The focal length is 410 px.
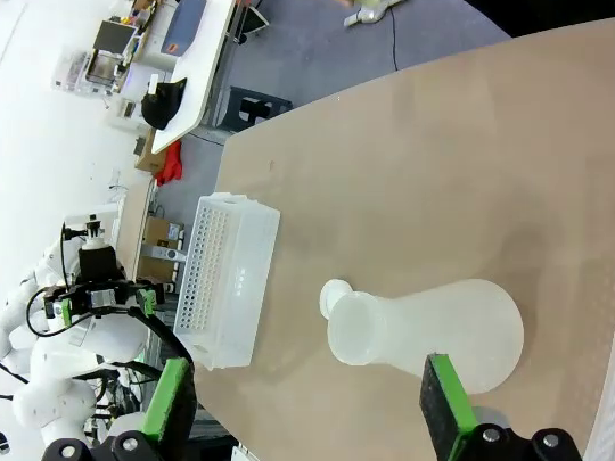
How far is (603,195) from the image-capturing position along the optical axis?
0.927ft

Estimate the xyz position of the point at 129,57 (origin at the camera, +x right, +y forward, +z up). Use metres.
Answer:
(-1.597, 3.273, 1.592)

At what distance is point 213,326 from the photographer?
78.7 cm

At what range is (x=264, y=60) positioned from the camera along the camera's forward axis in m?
2.988

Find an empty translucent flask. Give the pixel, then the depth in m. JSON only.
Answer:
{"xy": [432, 336], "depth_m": 0.264}

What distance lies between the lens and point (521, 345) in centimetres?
30.7

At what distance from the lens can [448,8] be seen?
1.594m

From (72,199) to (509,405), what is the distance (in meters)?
4.025

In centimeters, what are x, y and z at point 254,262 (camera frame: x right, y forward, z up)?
(-8.4, 64.8, -5.0)

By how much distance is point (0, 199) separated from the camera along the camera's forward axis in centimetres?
300.1

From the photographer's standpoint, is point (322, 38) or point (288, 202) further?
point (322, 38)

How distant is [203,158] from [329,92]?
1880 millimetres

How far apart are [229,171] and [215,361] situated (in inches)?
16.92

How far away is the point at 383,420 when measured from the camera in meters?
0.417

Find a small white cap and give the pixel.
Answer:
[333, 296]

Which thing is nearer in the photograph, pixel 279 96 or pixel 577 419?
pixel 577 419

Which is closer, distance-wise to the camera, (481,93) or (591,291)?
(591,291)

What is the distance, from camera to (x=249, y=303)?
2.129 feet

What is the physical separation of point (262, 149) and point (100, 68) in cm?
361.7

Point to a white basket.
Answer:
(222,277)
